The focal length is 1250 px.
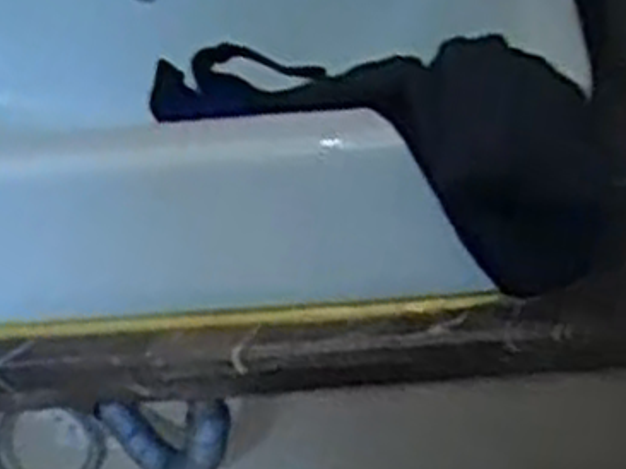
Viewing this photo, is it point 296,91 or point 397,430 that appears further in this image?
point 397,430

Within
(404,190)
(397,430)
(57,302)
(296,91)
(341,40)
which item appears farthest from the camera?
(397,430)

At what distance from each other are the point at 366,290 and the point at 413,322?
1.50 inches

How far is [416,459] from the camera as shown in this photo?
1199 millimetres

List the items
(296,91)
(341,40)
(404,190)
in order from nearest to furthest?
(404,190) < (296,91) < (341,40)

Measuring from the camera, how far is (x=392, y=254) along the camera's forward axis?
59.1 cm

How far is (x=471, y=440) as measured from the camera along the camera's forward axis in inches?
46.11

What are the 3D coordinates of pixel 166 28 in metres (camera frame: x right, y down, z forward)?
(-0.099, -0.140, 0.866)

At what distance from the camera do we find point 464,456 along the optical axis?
119.6cm

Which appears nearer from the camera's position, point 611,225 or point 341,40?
point 611,225

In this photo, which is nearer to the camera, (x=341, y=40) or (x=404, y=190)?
(x=404, y=190)

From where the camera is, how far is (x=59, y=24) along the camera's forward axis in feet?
2.73

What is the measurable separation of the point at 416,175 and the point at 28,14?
1.234 ft

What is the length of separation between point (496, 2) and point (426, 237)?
0.907 ft

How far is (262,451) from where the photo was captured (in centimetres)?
119.6

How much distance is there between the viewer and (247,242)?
0.61m

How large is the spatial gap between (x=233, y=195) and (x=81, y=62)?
30.9 cm

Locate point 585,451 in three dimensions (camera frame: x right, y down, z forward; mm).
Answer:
(261, 207, 1178)

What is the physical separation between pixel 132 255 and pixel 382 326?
5.42 inches

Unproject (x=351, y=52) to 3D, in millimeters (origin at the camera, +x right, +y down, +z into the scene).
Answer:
(28, -130, 907)

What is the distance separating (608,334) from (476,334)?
65 millimetres

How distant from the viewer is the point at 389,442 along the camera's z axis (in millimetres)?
1182

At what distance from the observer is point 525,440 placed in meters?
1.17
